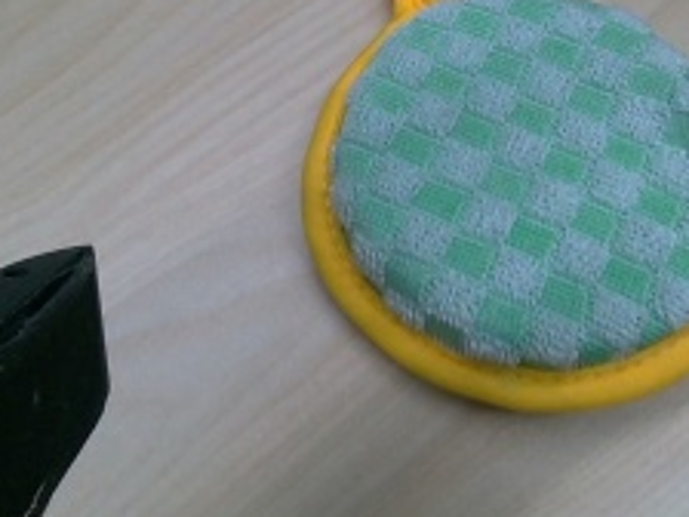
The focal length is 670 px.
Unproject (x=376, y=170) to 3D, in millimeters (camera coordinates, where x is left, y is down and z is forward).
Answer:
(-8, -22, 168)

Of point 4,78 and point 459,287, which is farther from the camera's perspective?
point 4,78

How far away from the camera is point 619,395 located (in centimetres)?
15.8

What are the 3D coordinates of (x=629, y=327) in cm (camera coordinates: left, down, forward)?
(-6.6, 1.6, 15.3)

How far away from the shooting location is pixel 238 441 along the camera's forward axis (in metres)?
0.174

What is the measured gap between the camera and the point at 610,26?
178mm

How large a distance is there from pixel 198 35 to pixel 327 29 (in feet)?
0.139

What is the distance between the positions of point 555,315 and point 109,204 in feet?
0.426

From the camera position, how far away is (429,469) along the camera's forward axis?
0.558 feet

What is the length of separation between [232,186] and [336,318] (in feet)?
0.168

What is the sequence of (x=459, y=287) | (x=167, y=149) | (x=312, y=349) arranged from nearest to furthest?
1. (x=459, y=287)
2. (x=312, y=349)
3. (x=167, y=149)

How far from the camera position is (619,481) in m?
0.167

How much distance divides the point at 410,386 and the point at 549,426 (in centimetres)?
3.7

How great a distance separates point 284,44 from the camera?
0.707ft

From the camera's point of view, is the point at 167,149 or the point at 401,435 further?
the point at 167,149

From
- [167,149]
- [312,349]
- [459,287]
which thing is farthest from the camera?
[167,149]

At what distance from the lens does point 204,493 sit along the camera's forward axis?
0.171 metres

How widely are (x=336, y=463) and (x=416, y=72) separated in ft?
0.342

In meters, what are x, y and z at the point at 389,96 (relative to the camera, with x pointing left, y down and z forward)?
(-0.012, -0.043, 0.175)

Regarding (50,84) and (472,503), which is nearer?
(472,503)

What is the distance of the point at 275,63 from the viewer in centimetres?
21.3

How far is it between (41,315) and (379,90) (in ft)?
0.394

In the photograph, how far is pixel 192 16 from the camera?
221 mm
